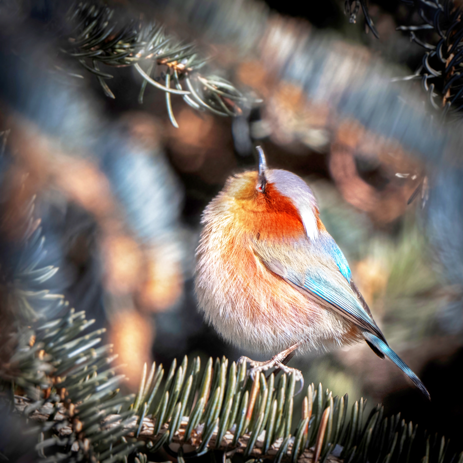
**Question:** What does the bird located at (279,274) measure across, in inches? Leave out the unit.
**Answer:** 2

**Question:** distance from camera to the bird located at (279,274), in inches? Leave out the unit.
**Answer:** 6

